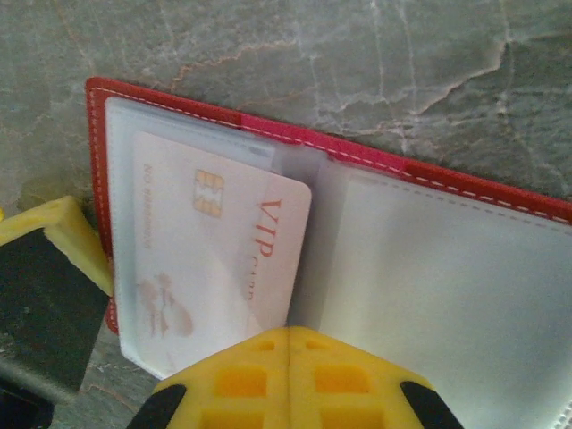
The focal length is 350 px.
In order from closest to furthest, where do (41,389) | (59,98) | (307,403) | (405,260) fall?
(307,403)
(405,260)
(41,389)
(59,98)

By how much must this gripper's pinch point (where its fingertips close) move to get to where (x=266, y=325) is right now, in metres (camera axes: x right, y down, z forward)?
(-0.007, -0.003, 0.004)

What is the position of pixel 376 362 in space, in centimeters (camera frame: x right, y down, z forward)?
(1.8, 3.1, 7.1)

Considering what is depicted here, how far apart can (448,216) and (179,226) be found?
72 millimetres

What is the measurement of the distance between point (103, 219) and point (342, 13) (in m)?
0.107

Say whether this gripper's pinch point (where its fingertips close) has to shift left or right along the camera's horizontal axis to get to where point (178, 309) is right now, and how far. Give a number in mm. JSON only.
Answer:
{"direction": "left", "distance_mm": 37}

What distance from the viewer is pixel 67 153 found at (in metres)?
0.135

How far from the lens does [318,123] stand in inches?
3.25

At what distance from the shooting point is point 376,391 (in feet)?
0.202

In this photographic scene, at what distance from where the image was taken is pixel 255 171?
3.39 inches

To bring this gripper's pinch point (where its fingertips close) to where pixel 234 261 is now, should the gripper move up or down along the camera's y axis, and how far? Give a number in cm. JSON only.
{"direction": "up", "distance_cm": 2.1}

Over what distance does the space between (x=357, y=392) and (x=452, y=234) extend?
3.8 centimetres

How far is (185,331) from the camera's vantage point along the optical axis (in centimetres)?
11.4

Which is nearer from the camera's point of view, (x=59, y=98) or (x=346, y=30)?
(x=346, y=30)

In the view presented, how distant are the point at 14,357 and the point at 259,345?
0.238 feet

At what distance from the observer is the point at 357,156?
0.079 meters

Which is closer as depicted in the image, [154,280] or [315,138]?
[315,138]

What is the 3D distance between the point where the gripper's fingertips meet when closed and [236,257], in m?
0.027

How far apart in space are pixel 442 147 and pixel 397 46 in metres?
0.022

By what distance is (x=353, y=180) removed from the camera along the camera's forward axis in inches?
3.12

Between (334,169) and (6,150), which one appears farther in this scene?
(6,150)

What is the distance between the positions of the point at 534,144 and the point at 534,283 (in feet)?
0.091

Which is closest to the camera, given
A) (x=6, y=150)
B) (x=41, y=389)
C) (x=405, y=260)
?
(x=405, y=260)

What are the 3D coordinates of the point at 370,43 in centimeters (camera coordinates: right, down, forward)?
(1.7, -3.5, 7.2)

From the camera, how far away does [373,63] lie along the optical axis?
0.073 meters

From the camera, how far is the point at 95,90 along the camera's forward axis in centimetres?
11.4

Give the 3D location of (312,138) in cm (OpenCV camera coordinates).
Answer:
(0.5, -1.7, 8.3)
